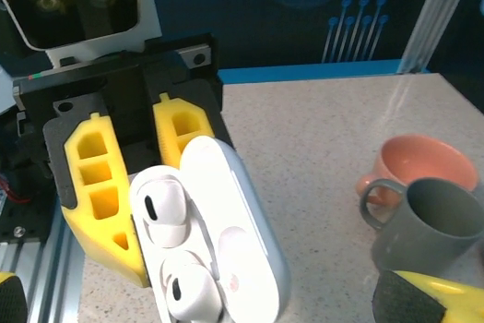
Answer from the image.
the location of the small white earbud at (162,198) relative to the matte grey mug at (449,209), in camera left/right, up/down, forward/back: 293 millimeters to the left, 45 millimeters up and 284 millimeters back
Pushing the matte grey mug to the white case at (232,240) moves it, in depth from the camera, closer
from the camera's view, the white case at (232,240) is, relative to the matte grey mug, on the left.
